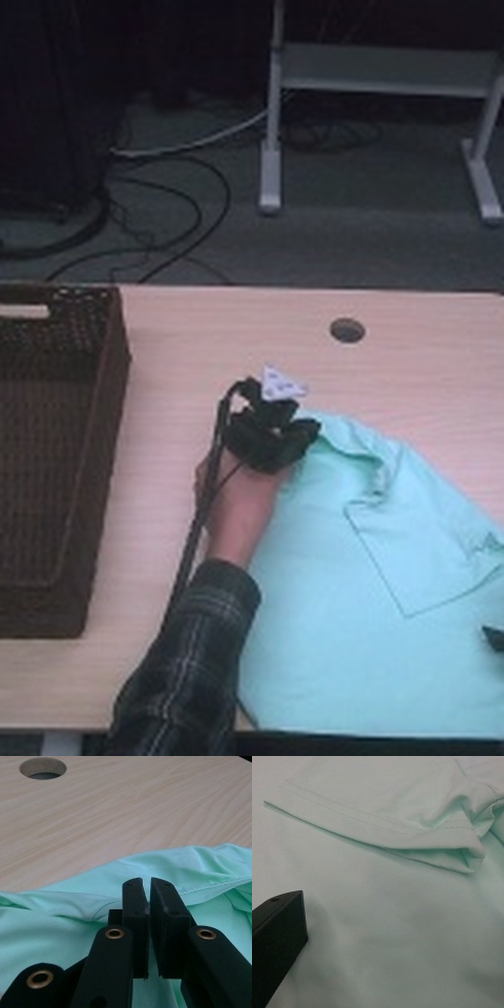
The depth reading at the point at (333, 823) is 10.7 centimeters.
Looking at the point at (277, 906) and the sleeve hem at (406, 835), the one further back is the sleeve hem at (406, 835).
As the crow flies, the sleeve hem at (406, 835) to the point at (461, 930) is 4.6 centimeters.
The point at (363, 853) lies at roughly 9.9 centimeters from the camera.
